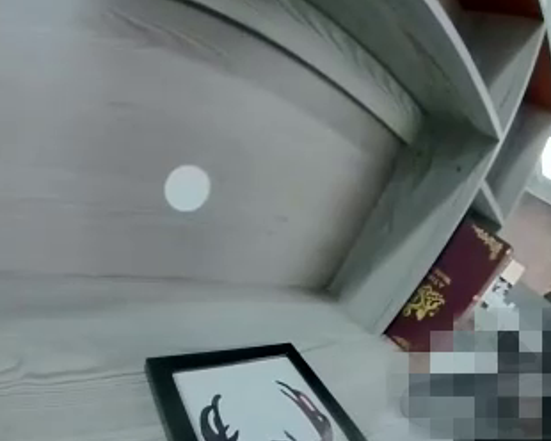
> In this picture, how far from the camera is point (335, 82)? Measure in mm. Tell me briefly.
Estimated at 316 millimetres.
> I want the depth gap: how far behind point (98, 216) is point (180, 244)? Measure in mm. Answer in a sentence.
Point (180, 244) is 61 millimetres farther back.
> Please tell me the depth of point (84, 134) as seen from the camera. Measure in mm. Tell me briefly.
Roughly 209 millimetres.
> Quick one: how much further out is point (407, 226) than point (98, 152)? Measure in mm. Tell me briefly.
178 millimetres behind.
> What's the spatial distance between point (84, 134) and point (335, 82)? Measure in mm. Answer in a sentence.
I get 264 millimetres.
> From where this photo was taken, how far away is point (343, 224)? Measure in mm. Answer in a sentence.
I'd say 436 millimetres.
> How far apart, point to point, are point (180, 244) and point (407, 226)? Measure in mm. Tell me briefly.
approx 324 millimetres
